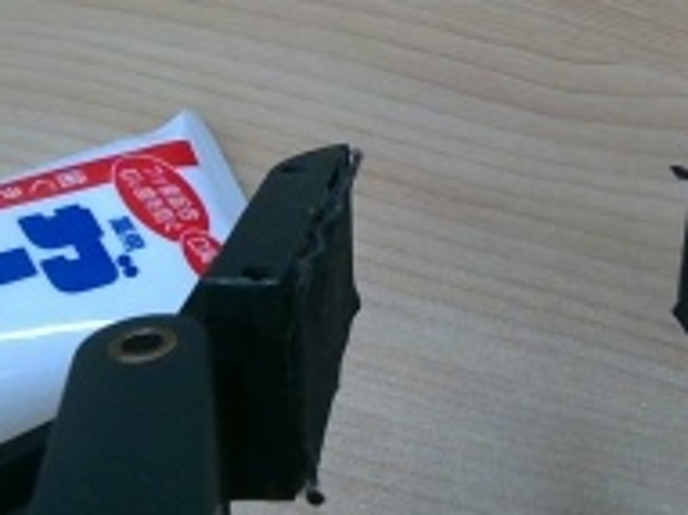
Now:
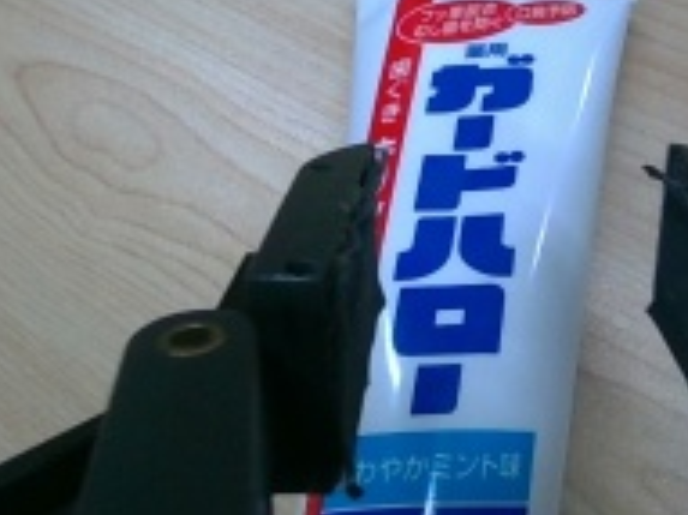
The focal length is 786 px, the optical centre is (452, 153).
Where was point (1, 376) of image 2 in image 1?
out of view
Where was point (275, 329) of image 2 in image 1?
on the gripper
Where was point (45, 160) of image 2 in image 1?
out of view
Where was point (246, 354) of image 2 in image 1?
on the gripper
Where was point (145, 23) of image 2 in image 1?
out of view
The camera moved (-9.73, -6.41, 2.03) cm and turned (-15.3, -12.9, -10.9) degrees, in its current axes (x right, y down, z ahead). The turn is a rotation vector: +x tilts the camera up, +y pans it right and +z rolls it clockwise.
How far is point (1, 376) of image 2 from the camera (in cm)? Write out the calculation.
Match in image 1: out of view, so can't triangulate
Depth: about 16.0 cm
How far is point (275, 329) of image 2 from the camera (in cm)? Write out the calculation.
Match in image 1: it moves with the camera, so can't triangulate
Depth: about 7.4 cm
